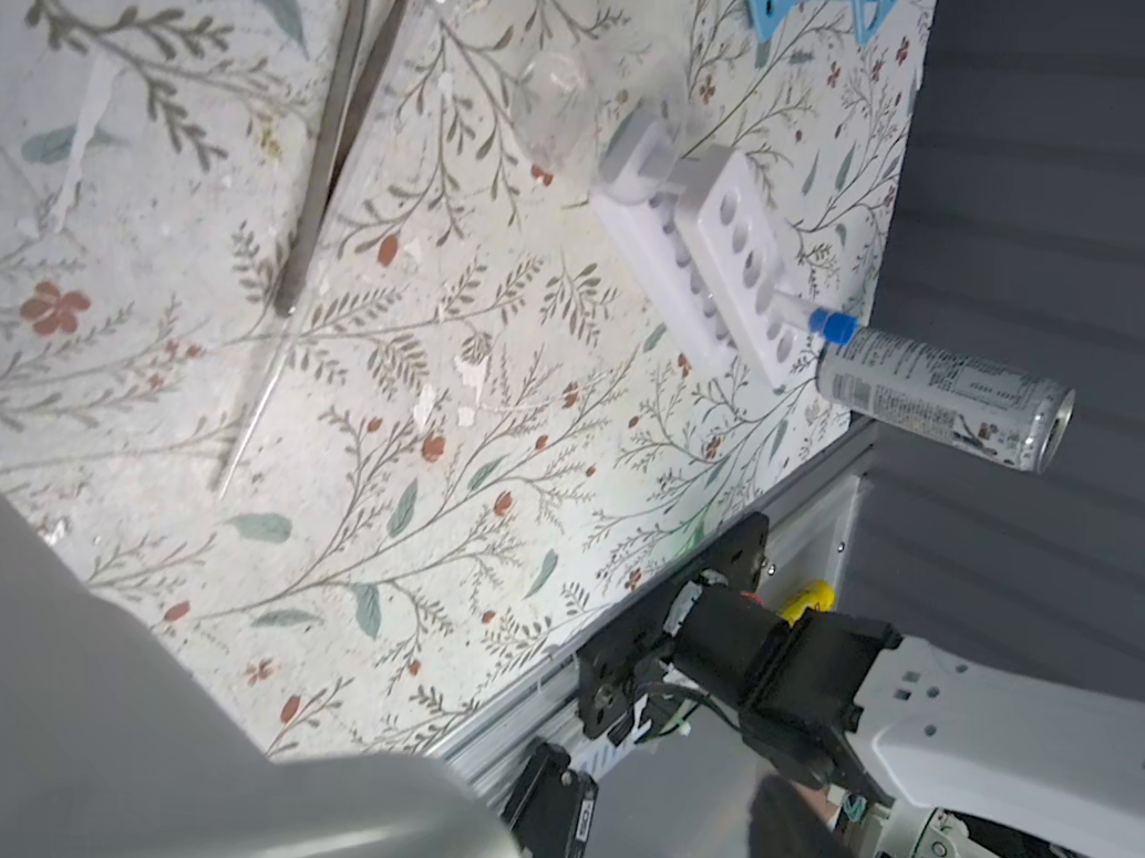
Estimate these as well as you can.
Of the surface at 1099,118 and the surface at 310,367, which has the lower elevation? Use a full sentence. The one that's lower is the surface at 310,367.
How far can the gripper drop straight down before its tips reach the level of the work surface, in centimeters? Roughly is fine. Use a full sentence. The fingertips are 17 cm off the work surface.
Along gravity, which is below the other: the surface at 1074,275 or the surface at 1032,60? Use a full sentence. The one that's lower is the surface at 1032,60.
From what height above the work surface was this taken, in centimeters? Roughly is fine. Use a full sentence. The camera is 21 cm above the work surface.
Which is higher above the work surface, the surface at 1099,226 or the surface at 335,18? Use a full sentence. Of the surface at 1099,226 and the surface at 335,18, the surface at 1099,226 is higher.
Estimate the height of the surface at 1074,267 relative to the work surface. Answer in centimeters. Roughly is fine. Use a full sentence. Measured up from the work surface, the surface at 1074,267 is at 11 cm.
